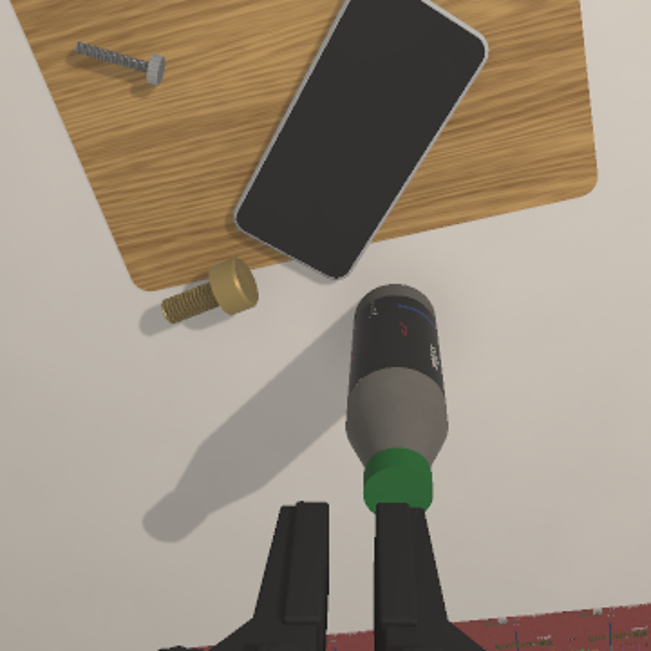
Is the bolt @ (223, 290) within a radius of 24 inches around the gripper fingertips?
Yes
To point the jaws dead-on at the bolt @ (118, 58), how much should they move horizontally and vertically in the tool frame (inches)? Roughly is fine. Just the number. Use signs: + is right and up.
[-5, 2]
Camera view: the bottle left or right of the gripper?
right
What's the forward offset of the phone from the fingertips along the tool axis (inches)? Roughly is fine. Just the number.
11
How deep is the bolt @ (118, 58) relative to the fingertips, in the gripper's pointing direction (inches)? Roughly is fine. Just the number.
11
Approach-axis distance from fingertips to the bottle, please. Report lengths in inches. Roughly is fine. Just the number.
7
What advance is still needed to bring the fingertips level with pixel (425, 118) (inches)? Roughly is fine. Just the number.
11
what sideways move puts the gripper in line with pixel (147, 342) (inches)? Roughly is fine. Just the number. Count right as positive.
-5
